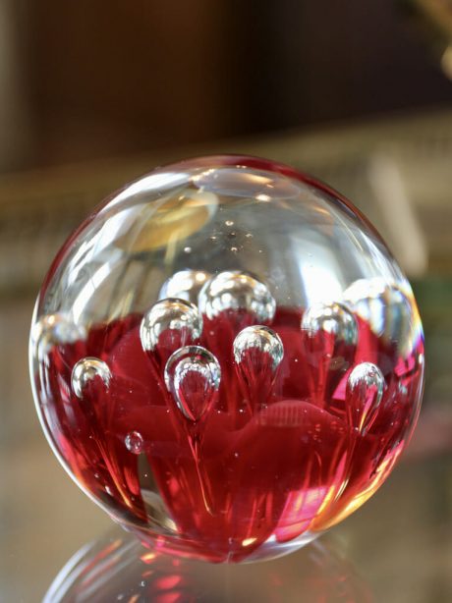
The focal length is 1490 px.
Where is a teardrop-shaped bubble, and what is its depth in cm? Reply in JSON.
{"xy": [328, 346], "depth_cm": 28.9}
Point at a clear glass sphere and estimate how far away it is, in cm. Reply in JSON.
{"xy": [228, 359], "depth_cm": 28.8}
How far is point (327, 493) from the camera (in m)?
0.289
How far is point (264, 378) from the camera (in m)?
0.283
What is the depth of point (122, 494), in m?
0.290
